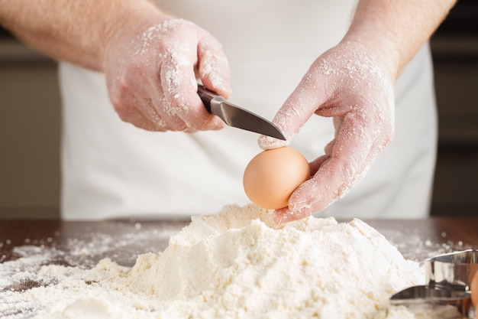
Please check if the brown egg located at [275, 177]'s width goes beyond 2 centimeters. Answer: yes
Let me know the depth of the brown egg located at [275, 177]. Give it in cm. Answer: about 83 centimeters
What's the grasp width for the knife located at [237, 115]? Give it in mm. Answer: about 17 millimeters
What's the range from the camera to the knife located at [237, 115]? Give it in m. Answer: about 0.83 meters
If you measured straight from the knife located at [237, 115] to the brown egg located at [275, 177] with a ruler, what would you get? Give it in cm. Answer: about 6 centimeters
